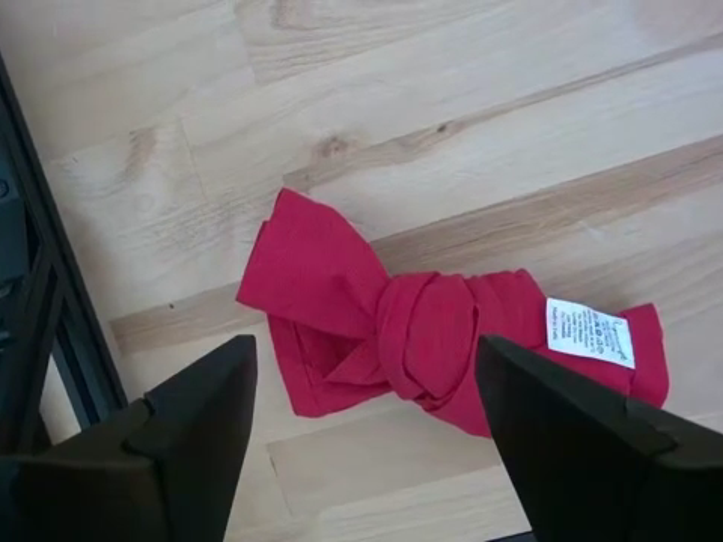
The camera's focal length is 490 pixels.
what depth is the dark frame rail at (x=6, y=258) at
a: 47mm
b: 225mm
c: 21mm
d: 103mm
b
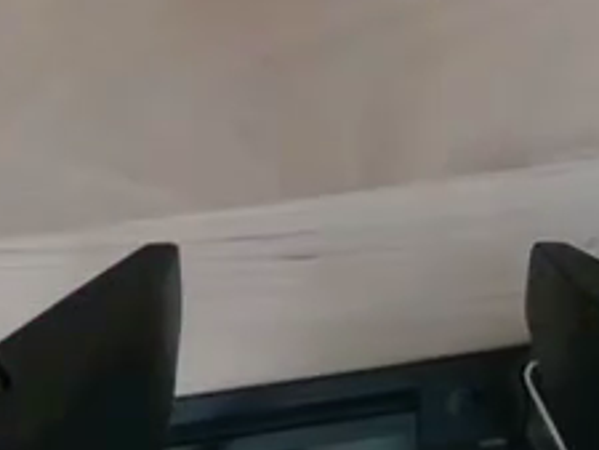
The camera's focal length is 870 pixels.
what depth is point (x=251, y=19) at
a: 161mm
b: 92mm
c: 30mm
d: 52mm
a
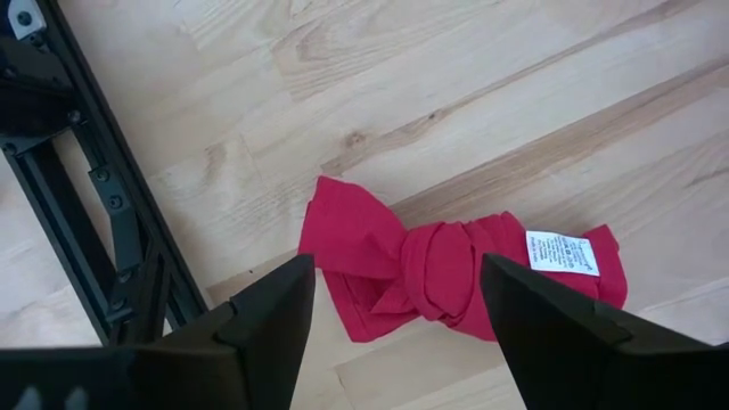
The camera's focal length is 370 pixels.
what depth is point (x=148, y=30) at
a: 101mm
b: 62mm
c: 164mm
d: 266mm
d
